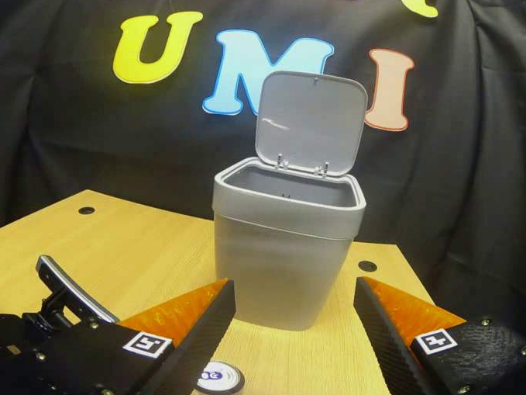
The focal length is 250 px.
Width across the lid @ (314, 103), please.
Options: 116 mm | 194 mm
194 mm
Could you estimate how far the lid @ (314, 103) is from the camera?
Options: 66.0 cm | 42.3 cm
42.3 cm
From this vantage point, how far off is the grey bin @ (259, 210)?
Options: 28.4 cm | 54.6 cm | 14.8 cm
28.4 cm
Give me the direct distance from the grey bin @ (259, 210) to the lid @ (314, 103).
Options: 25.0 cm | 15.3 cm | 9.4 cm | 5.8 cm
25.0 cm
